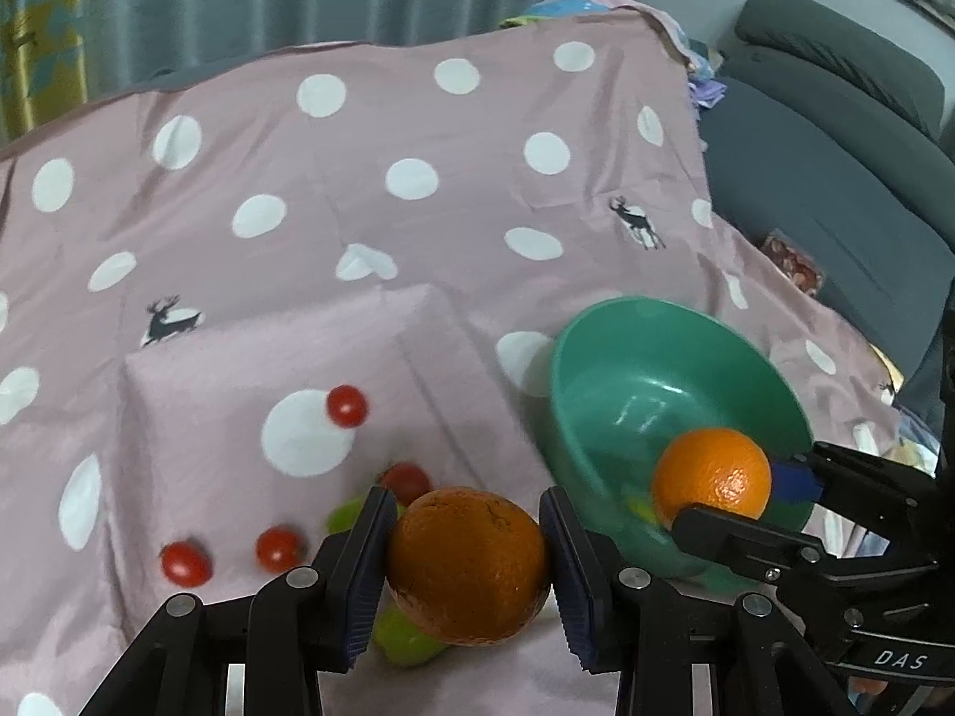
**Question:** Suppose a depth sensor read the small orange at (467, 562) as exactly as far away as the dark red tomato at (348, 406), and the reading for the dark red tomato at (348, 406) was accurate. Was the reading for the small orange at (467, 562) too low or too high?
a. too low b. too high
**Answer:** b.

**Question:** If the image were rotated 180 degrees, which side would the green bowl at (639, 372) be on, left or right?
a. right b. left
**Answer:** b.

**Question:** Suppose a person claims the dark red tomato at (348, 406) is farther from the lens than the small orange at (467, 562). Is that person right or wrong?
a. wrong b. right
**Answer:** b.

